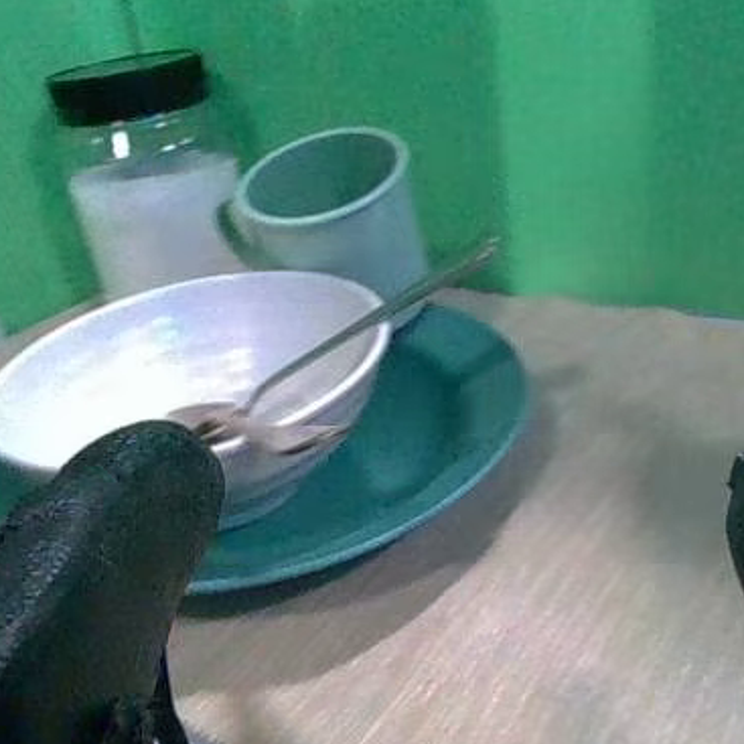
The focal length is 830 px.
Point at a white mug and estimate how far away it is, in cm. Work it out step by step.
Pixel: (311, 224)
Edges: (239, 232), (413, 204)
Span in pixels = √((413 − 239)² + (232 − 204)²) = 176 px
Physical span ≈ 7.9 cm
Depth = focal length × physical span ÷ span in pixels = 830 × 7.9 ÷ 176 = 37.3 cm
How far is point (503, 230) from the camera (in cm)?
46.7
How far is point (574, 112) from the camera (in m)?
0.415
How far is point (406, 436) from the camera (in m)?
0.355
